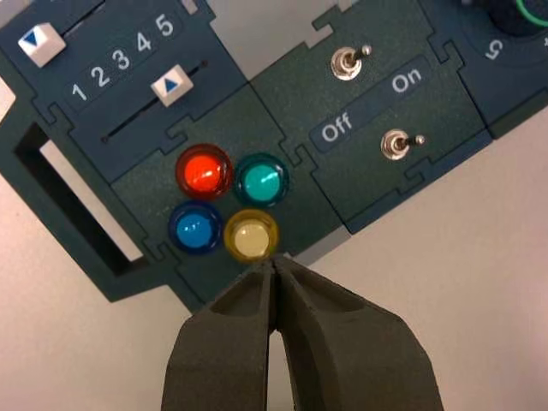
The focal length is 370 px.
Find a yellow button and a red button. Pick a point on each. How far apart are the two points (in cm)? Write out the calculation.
Yellow button: at (251, 237), depth ≈ 21.2 cm
Red button: at (205, 171), depth ≈ 20.3 cm
Gap across the image ≈ 4.4 cm
Depth gap = 21.2 - 20.3 = 0.9 cm
Total distance = √(gap across the image² + depth gap²) = √(4.4² + 0.9²) = 4.5 cm
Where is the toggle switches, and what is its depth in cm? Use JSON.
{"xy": [398, 144], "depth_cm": 20.6}
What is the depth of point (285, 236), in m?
0.22
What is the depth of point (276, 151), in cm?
21.0
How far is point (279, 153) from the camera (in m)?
0.21
